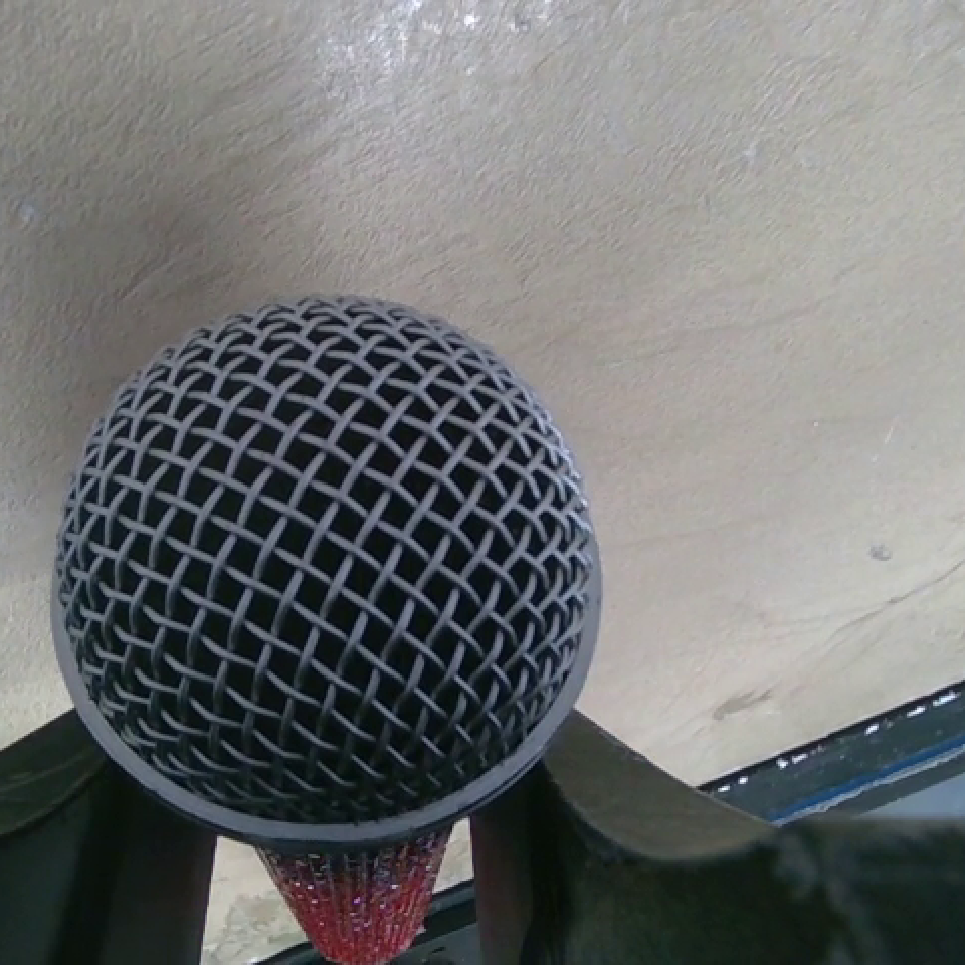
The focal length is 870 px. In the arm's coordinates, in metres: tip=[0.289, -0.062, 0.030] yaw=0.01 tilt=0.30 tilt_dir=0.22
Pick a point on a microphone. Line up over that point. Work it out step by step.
Microphone: pixel (328, 582)
Going straight down, the gripper lands at: (321, 543)
Offset right in the picture ≈ -0.010 m
Offset up in the picture ≈ 0.064 m (as if seen from straight overhead; perspective puts the point's pixel below the landing spot)
Picture right, in the arm's axes = (cos(yaw), sin(yaw)) = (cos(0.01), sin(0.01)) = (1.000, 0.010)
Picture up, in the arm's axes = (-sin(yaw), cos(yaw)) = (-0.010, 1.000)
Move = offset right × picture right + offset up × picture up = -0.010 × (1.000, 0.010) + 0.064 × (-0.010, 1.000) = (-0.011, 0.064) m
Goal = tip + move = (0.289, -0.062) + (-0.011, 0.064) = (0.278, 0.002) m
Distance to move = √((-0.011)² + 0.064²) = 0.065 m
Lined up already (within 0.02 m)? 0.065 ≥ 0.02, so no
